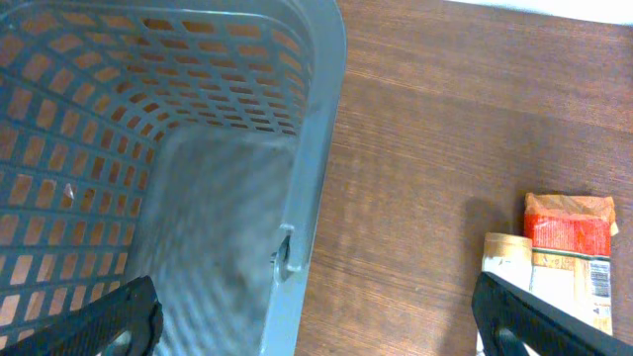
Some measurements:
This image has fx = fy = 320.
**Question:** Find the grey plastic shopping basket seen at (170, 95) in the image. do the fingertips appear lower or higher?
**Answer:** Lower

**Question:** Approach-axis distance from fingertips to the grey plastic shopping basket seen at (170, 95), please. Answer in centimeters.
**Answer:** About 29.1cm

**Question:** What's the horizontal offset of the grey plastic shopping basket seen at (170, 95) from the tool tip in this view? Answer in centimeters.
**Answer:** Left 16.5cm

